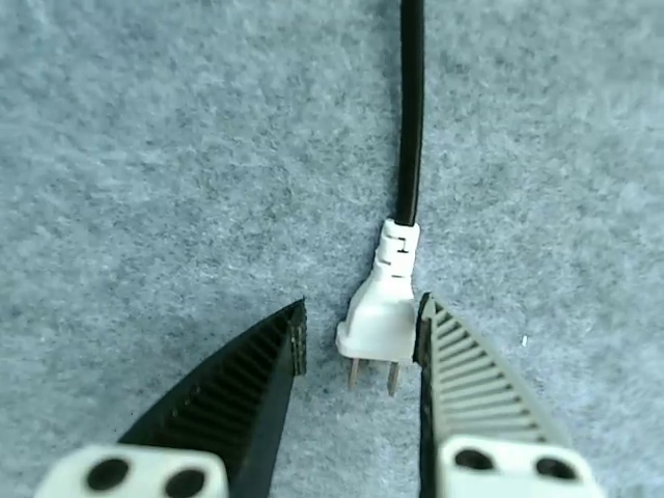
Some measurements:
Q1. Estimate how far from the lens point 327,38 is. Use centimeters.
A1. About 10.3 centimeters

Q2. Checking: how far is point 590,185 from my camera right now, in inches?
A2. About 4.8 inches

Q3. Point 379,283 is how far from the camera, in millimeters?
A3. About 127 millimeters

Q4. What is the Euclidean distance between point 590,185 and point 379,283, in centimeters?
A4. About 6.0 centimeters

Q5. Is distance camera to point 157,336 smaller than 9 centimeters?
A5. No

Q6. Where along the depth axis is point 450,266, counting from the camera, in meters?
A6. About 0.131 meters

